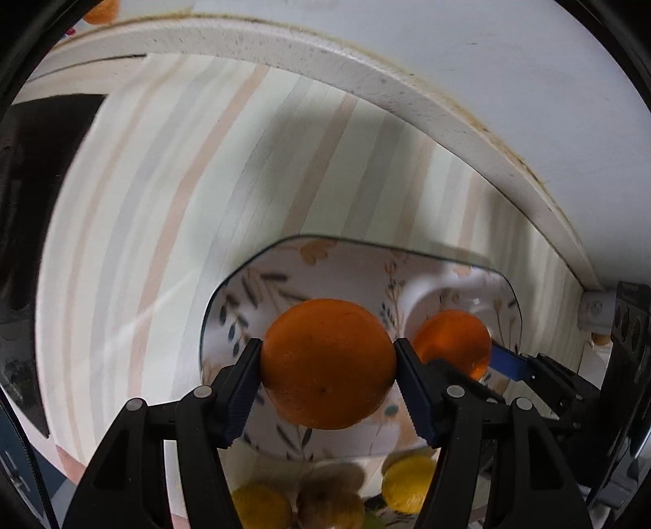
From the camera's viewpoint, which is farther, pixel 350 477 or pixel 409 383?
pixel 350 477

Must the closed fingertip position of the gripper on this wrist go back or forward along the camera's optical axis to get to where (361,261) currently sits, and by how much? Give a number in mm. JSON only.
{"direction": "forward", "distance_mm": 25}

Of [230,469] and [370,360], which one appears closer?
[370,360]

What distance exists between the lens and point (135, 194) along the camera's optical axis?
0.446 feet

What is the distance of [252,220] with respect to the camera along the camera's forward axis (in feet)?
0.520

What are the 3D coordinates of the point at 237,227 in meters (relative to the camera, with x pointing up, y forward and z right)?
(0.033, 0.156, -0.060)

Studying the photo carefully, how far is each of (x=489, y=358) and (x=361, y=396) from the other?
11.0 cm

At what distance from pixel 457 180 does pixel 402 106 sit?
0.085 meters

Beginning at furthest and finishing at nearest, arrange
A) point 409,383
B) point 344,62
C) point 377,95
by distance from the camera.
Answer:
point 377,95, point 344,62, point 409,383

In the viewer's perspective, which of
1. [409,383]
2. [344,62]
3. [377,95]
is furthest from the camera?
[377,95]

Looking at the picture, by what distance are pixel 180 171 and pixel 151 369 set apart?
0.146 metres

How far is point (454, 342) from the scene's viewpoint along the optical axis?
5.32 inches

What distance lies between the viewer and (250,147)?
156mm

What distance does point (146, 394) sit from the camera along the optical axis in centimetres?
14.0

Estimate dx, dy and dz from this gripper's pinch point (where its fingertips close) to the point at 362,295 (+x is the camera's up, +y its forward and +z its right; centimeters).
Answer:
(2.2, 3.8, 2.4)

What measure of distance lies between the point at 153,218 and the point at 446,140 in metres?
0.249

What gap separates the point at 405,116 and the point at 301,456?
0.927ft

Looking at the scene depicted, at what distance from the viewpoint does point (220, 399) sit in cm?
7.1

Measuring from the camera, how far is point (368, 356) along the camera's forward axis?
0.303ft

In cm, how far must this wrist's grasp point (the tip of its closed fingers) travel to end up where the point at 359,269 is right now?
5.3

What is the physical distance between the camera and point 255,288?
0.143 m

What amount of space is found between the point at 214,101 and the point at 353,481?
36.0 cm

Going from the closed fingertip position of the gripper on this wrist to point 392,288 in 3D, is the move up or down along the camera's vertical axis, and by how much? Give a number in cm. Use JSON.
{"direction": "up", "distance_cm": 2.6}

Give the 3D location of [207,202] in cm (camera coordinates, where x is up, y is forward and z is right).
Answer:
(5.0, 15.1, -8.2)

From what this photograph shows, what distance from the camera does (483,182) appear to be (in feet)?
0.678

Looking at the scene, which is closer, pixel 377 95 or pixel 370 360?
pixel 370 360

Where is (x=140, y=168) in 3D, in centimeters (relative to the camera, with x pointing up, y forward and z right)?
(8.1, 13.5, -14.1)
